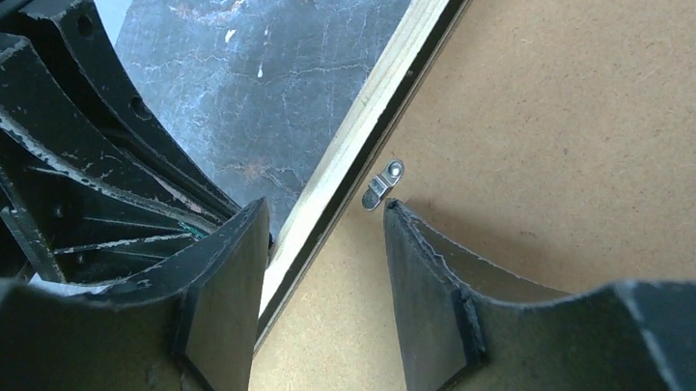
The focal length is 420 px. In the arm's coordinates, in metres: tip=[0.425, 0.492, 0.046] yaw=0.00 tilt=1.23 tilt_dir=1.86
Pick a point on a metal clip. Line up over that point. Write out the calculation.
Metal clip: at (384, 181)
Going straight down, the gripper lands at: (364, 213)
Error right in the image ~ 0.010 m
Error up in the image ~ 0.013 m
Image right, in the arm's axes = (cos(yaw), sin(yaw)) = (cos(0.00), sin(0.00)) = (1.000, 0.000)
Image up, in the arm's axes = (-sin(yaw), cos(yaw)) = (0.000, 1.000)
Move = error right * image right + error up * image up = 0.010 * (1.000, 0.000) + 0.013 * (0.000, 1.000) = (0.010, 0.013) m
Goal = tip + move = (0.425, 0.492) + (0.010, 0.013) = (0.435, 0.505) m
Distance to move = sqrt(0.010**2 + 0.013**2) = 0.016 m
Lined up before the move (within 0.02 m)? 0.016 < 0.02, so yes
